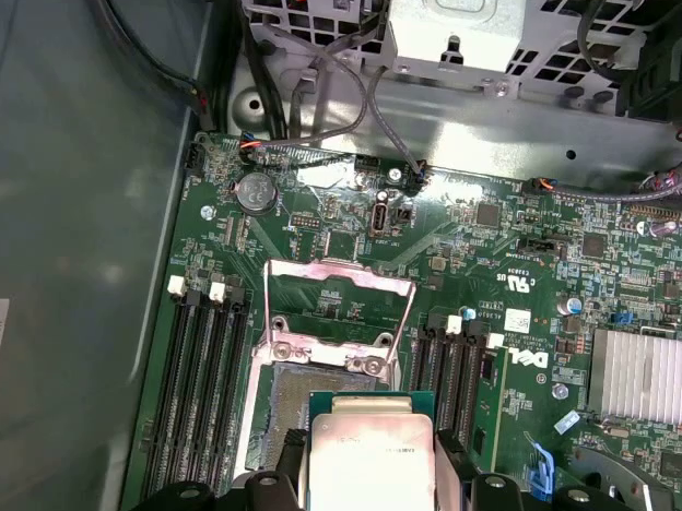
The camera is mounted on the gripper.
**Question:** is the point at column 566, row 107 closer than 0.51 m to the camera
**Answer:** yes

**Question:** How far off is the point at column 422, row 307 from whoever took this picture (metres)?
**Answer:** ~0.225 m

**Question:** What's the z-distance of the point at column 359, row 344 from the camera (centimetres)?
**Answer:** ~21.0 cm

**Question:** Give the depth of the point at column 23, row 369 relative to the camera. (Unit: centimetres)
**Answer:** ~13.3 cm

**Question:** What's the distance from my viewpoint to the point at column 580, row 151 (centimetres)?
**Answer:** ~25.0 cm

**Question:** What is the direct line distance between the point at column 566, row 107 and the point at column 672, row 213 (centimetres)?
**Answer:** ~8.2 cm

